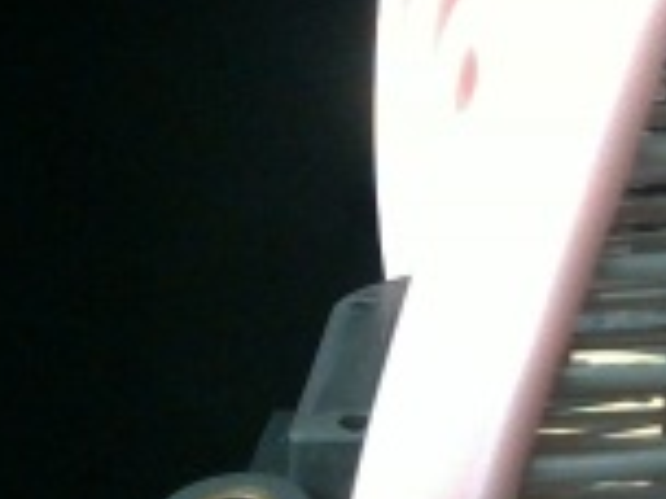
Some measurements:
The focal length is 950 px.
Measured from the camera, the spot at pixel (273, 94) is 132 cm away.
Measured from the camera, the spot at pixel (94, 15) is 118 cm away.
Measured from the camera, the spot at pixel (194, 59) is 126 cm away.
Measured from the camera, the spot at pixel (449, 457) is 6 cm away.
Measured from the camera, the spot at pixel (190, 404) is 128 cm away.
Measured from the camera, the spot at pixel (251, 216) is 132 cm away.
